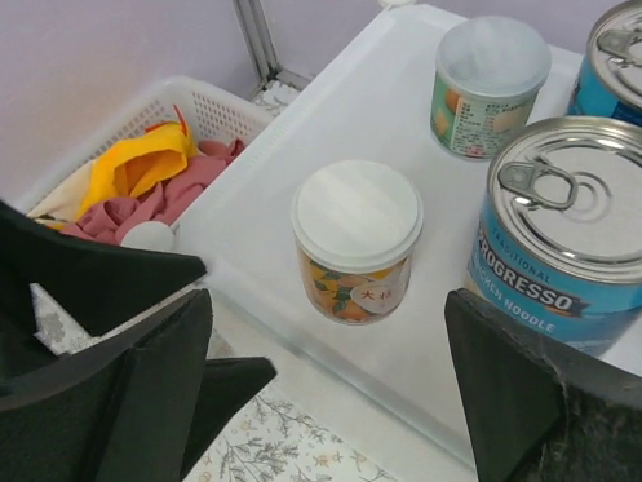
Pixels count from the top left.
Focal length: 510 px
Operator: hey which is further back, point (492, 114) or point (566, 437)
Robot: point (492, 114)
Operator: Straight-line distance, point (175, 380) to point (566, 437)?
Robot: 8.0 centimetres
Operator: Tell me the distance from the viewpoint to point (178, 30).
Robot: 73.3 centimetres
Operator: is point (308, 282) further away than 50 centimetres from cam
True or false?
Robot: false
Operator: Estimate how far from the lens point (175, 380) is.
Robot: 11.4 centimetres
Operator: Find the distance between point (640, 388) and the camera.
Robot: 7.5 centimetres
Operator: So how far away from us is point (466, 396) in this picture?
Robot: 12.7 centimetres
